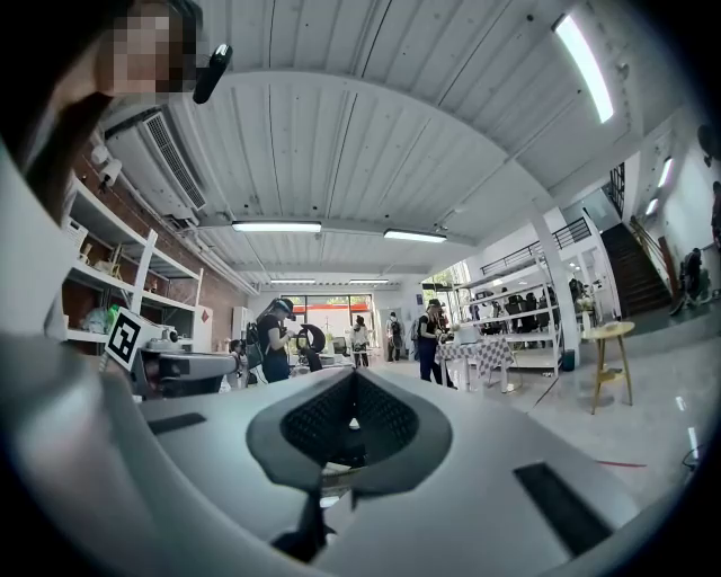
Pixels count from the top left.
Taking depth into account, the spot at pixel (x=423, y=196) and the spot at pixel (x=214, y=180) are 2.66 meters apart.
The distance between the camera and the spot at pixel (x=219, y=277) comes out to 3.36 meters.
Comparing the spot at pixel (x=423, y=196) and the spot at pixel (x=382, y=158), the smaller distance from the camera belongs to the spot at pixel (x=382, y=158).
The distance between the lens and the spot at pixel (x=384, y=243) is 3.57 meters.
Measured from the camera, the farther of the spot at pixel (x=329, y=239) and the spot at pixel (x=424, y=268) is the spot at pixel (x=424, y=268).
